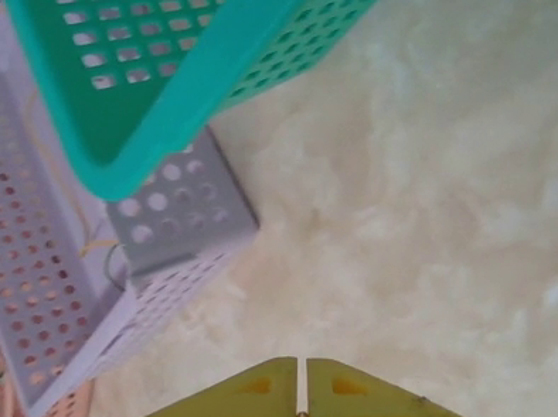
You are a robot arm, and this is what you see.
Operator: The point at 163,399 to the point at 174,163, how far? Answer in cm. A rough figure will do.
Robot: 23 centimeters.
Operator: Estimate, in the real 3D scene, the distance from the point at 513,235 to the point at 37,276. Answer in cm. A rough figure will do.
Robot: 39 centimeters.
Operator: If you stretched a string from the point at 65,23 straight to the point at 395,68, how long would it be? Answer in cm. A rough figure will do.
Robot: 13 centimeters.
